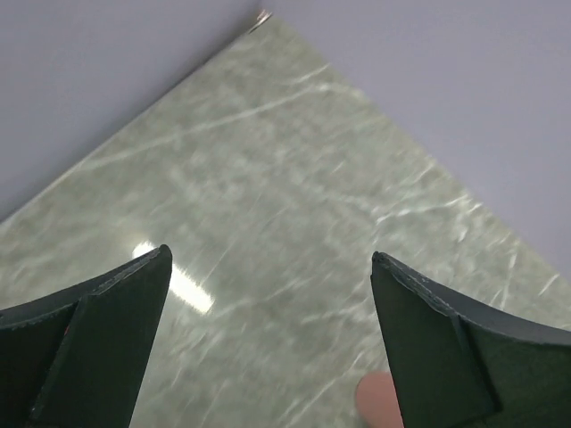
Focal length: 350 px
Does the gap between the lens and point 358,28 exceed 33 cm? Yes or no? Yes.
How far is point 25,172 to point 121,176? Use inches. Roughly 3.6 in.
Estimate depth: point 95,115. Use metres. Roughly 0.378 m.
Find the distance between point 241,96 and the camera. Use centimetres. Roughly 48.0 cm.
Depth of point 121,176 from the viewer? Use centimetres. Roughly 40.0 cm.
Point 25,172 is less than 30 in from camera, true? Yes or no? Yes.
